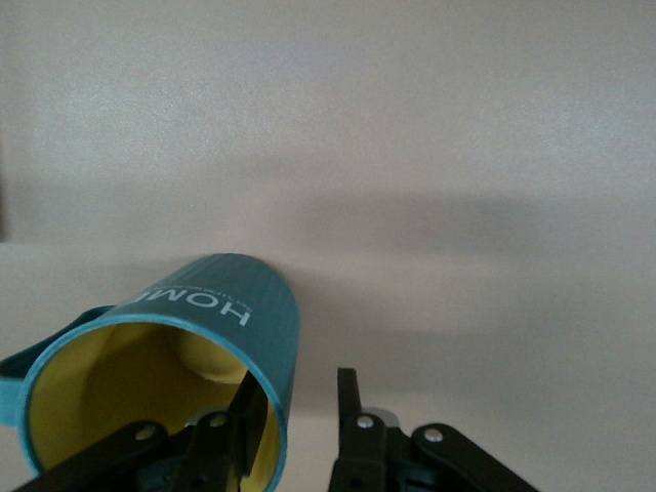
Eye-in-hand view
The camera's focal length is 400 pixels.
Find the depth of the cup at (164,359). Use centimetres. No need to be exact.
21 centimetres
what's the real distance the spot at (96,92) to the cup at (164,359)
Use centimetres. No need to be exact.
14 centimetres
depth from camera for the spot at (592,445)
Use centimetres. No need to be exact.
23 centimetres
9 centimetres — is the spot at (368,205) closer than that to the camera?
no
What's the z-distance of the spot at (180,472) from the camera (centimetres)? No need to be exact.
9 centimetres
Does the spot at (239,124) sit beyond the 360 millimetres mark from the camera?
no
